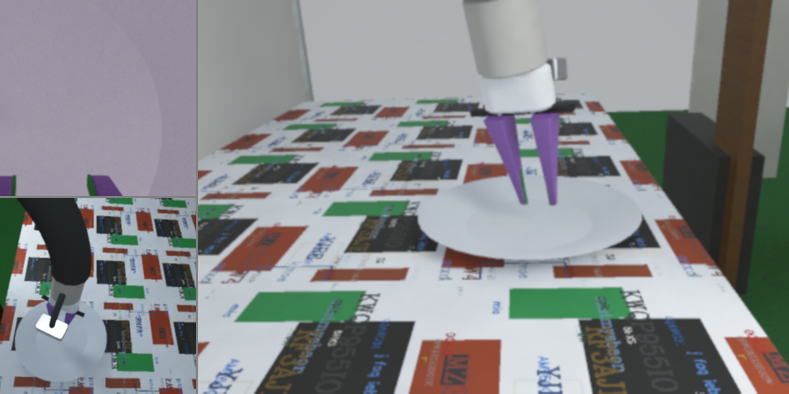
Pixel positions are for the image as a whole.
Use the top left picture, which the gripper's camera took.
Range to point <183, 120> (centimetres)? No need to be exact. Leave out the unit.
16
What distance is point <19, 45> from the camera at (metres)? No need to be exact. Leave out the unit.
0.14
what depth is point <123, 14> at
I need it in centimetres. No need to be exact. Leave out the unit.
15
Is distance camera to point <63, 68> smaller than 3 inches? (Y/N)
N
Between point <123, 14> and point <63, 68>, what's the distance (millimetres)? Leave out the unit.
34
